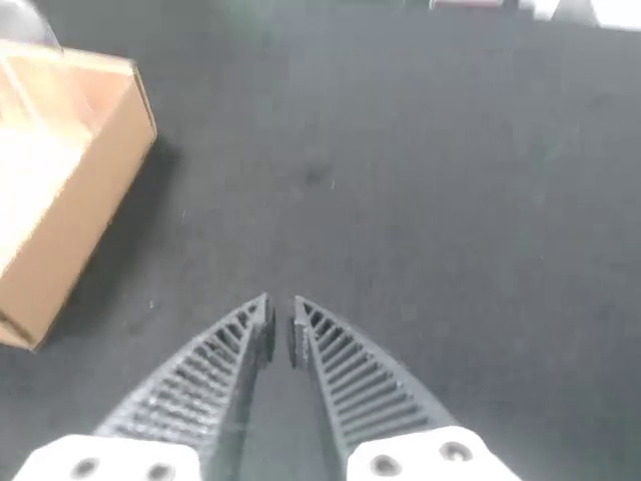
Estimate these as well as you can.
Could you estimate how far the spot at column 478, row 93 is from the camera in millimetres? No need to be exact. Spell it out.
three hundred seven millimetres
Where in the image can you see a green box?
no green box in view
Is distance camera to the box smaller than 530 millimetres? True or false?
true
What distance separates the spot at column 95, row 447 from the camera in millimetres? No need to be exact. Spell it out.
seventy-five millimetres
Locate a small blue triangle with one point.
small blue triangle not found
